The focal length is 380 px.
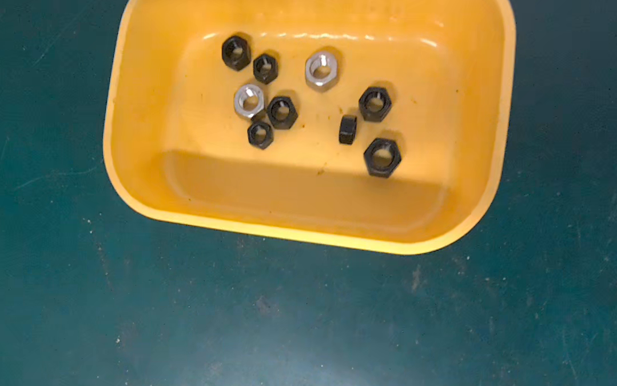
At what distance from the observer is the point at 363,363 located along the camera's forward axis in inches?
10.75

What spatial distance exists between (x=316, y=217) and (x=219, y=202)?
0.077 m

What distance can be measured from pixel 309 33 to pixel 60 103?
22.9 cm

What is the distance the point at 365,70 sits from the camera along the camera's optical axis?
1.018 feet

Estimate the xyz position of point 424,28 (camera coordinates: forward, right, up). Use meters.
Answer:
(0.300, 0.082, 0.108)

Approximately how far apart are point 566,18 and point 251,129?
233mm

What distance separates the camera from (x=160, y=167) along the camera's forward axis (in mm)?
301

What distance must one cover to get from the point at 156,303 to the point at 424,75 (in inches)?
10.38

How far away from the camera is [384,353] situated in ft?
0.895

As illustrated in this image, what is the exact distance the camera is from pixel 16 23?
0.360m

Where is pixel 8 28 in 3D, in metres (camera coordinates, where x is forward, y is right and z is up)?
(0.360, -0.286, 0.145)

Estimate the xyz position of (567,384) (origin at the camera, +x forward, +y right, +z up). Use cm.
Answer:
(25.8, 16.9, -11.9)

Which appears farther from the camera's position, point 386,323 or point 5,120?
point 5,120

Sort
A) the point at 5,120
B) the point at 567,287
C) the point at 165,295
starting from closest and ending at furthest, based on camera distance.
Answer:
the point at 567,287
the point at 165,295
the point at 5,120

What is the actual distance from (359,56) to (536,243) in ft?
0.583

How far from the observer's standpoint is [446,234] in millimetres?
216

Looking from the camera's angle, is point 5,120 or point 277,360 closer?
point 277,360

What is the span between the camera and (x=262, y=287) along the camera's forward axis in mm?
291

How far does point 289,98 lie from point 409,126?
3.57 inches

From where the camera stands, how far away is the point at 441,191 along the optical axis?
28.5 cm

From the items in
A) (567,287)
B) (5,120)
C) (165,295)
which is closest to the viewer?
(567,287)

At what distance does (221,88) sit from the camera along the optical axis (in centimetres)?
32.2
